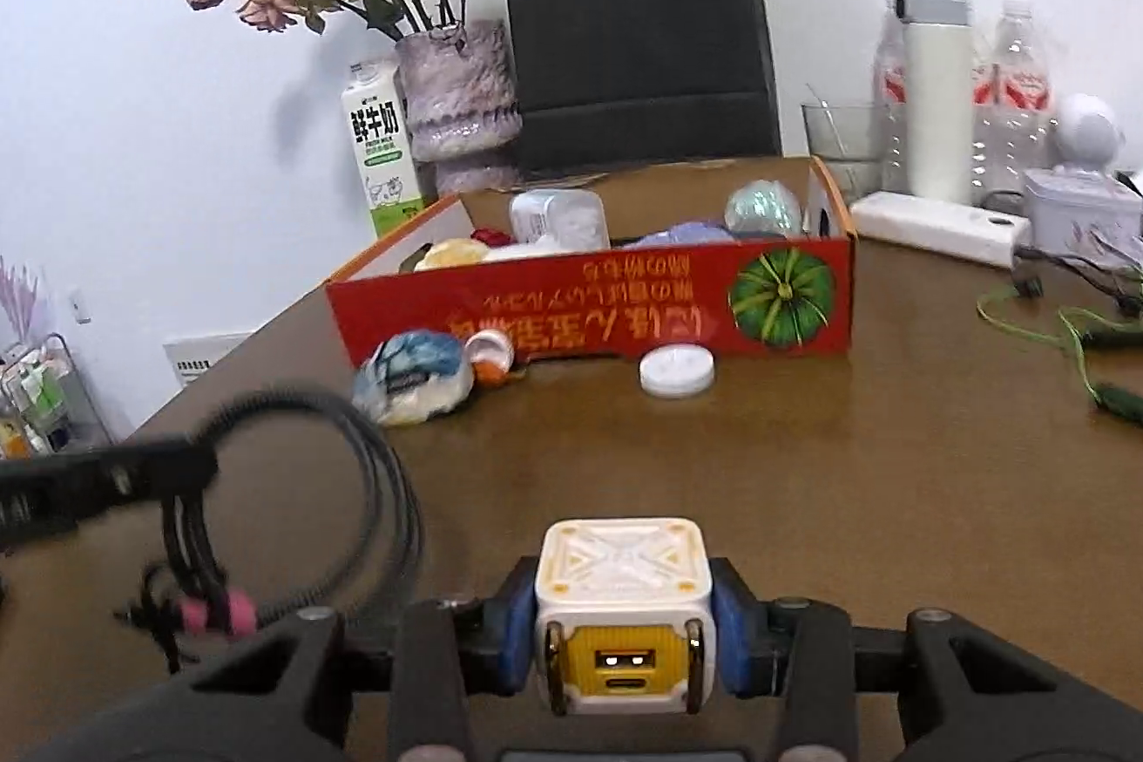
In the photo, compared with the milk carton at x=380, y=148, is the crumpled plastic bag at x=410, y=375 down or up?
Down.
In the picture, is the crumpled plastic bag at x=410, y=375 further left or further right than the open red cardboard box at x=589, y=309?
Left.
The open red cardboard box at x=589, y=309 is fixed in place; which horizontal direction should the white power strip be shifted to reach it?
Left.
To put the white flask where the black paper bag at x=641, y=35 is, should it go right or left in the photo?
Left.
